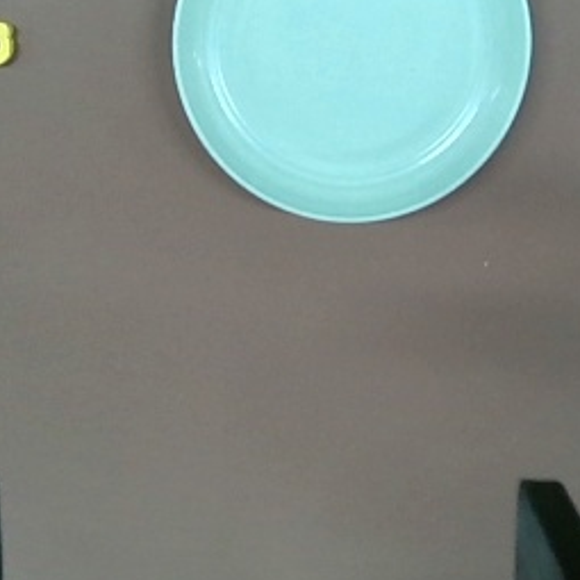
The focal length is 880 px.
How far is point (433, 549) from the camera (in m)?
0.594
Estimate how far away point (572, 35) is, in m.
0.510
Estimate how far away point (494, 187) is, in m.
0.533
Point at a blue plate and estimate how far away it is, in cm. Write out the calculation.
Location: (351, 32)
Edge pixels: (174, 43), (528, 43)
Size in the image = 528 - 174 = 354 px
True size ≈ 19.8 cm
Distance = focal length * true size / size in the image = 880 * 19.8 / 354 = 49.2 cm
